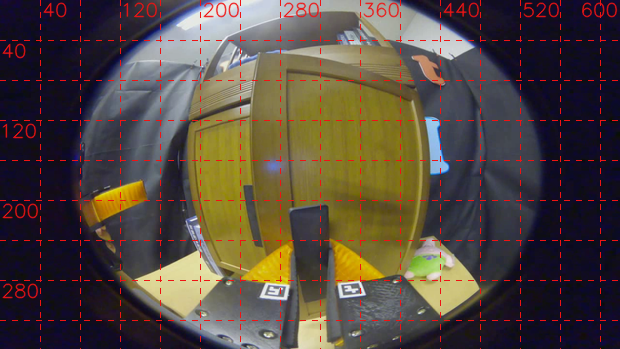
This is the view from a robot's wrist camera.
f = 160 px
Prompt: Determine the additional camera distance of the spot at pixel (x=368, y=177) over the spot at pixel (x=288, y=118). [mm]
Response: Depth difference is 36 millimetres.

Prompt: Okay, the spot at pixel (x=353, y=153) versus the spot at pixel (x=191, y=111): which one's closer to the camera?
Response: The spot at pixel (x=353, y=153).

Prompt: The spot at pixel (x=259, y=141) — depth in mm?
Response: 140 millimetres from the camera.

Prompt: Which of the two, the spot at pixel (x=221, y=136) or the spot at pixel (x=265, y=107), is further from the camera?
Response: Looks like the spot at pixel (x=221, y=136).

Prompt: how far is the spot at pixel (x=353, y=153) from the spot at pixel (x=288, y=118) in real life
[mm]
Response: roughly 84 millimetres

